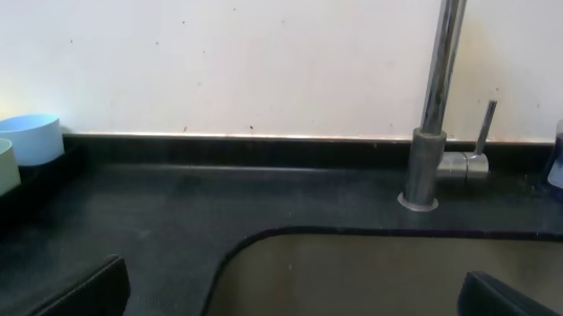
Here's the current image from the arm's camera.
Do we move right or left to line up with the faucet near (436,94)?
right
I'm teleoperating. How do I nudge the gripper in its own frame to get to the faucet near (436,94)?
right 150 millimeters, down 36 millimeters and forward 295 millimeters
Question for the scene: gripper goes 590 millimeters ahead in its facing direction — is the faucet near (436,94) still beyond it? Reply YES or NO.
NO
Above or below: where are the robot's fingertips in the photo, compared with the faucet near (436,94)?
below
